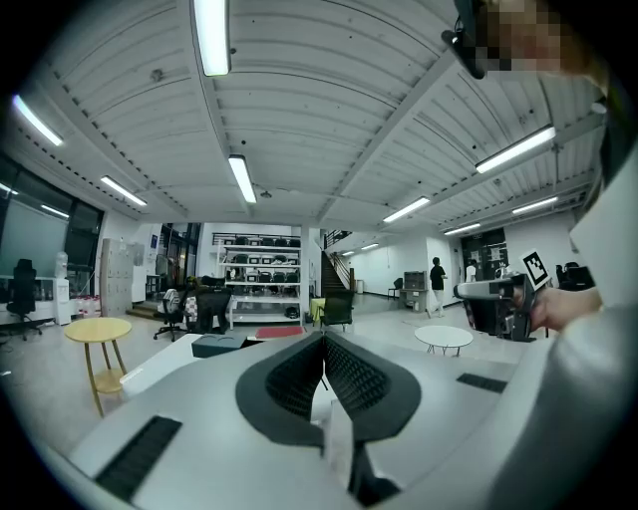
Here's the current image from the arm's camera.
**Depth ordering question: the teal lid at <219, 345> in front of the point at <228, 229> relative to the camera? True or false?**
true

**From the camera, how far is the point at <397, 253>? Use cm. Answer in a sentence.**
From the lens, the point at <397, 253> is about 532.9 centimetres away.

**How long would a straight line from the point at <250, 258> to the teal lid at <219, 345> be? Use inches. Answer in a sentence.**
As the crow flies, the point at <250, 258> to the teal lid at <219, 345> is 119.9 inches.

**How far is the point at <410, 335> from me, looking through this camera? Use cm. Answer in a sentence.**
In this image, the depth of the point at <410, 335> is roughly 253.2 centimetres.

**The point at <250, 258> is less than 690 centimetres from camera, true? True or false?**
true

